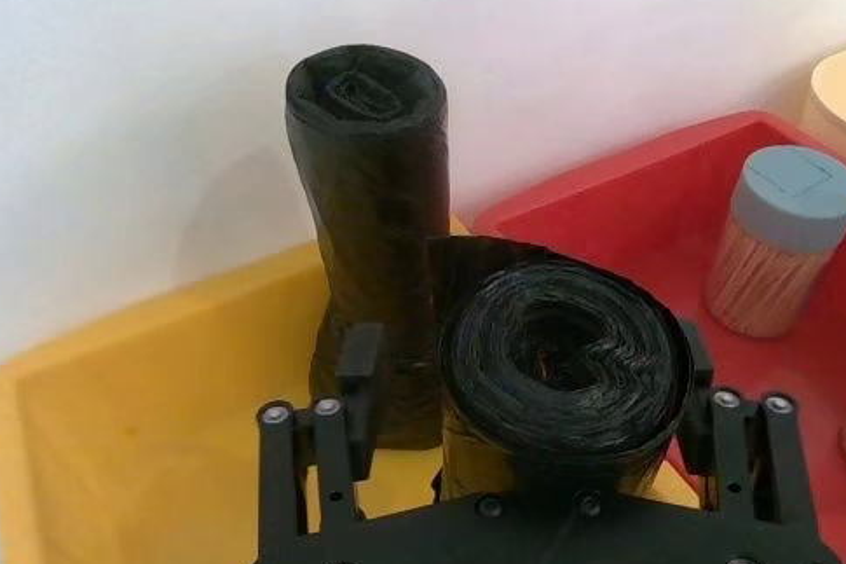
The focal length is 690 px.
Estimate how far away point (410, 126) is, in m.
0.181
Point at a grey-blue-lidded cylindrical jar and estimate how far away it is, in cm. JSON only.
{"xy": [794, 201], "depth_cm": 28.7}
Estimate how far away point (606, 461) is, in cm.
12.3
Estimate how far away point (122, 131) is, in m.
0.204
